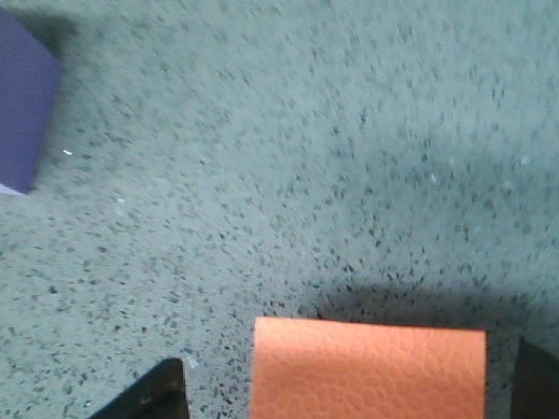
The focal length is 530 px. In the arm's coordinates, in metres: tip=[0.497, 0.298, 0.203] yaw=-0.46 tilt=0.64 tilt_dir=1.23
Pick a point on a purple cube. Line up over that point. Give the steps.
Purple cube: pixel (28, 70)
Where the gripper would land: (359, 392)
Error right in the image ≈ -0.126 m
Error up in the image ≈ 0.122 m
Image right, in the arm's axes = (cos(yaw), sin(yaw)) = (cos(-0.46), sin(-0.46)) = (0.896, -0.444)
Image up, in the arm's axes = (-sin(yaw), cos(yaw)) = (0.444, 0.896)
Move = error right · image right + error up · image up = -0.126 · (0.896, -0.444) + 0.122 · (0.444, 0.896) = (-0.059, 0.165) m
Goal = tip + move = (0.497, 0.298) + (-0.059, 0.165) = (0.438, 0.463) m
Distance to move = √((-0.059)² + 0.165²) = 0.175 m
Lined up to begin with (within 0.02 m)? 0.175 ≥ 0.02, so no
